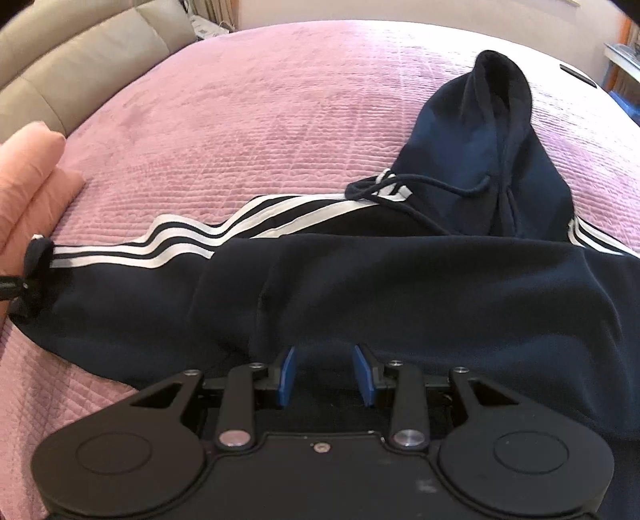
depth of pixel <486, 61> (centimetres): 28.2
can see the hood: Yes
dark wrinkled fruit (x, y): Dark wrinkled fruit not found
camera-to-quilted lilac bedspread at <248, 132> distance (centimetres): 38.5
